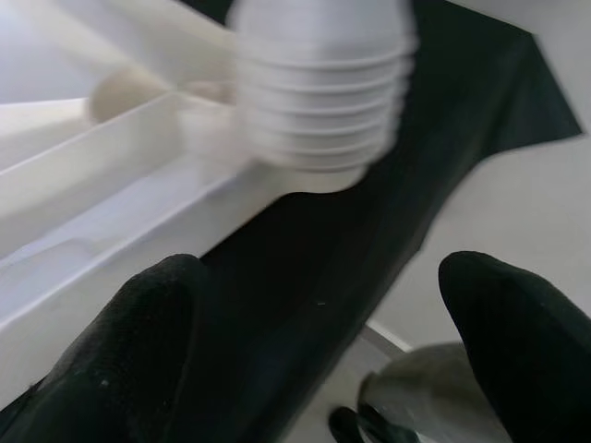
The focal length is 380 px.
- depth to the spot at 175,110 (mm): 184
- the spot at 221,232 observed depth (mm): 172
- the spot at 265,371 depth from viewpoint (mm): 143
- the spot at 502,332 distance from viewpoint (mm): 77
